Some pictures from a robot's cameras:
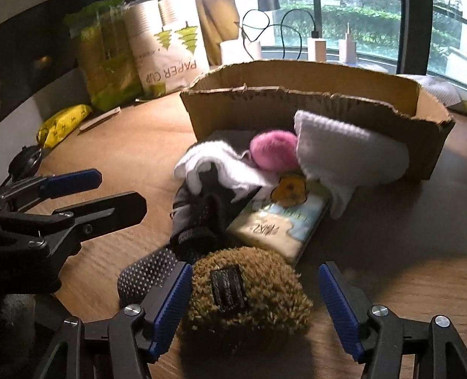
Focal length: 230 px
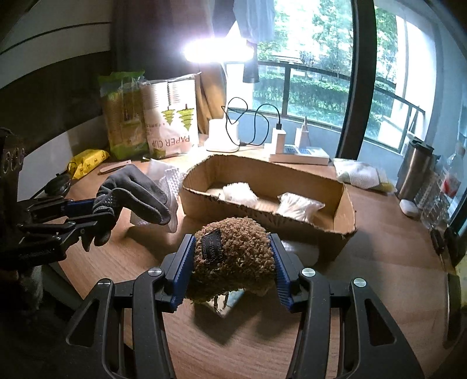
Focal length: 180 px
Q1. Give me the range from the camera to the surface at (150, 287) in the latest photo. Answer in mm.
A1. 64 mm

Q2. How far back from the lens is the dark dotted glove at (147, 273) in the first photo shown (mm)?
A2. 137 mm

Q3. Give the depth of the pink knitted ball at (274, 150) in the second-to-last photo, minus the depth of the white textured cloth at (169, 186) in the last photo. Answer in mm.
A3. -84 mm

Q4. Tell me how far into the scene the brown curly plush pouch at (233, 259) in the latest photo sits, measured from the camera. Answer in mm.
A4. 98 mm

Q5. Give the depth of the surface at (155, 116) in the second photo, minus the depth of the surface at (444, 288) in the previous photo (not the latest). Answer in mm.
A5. 305 mm

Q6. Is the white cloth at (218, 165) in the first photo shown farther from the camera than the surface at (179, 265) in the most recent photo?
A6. yes

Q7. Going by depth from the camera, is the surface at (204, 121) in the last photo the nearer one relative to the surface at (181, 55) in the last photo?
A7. no

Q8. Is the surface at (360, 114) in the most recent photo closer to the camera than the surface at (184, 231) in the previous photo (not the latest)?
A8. no

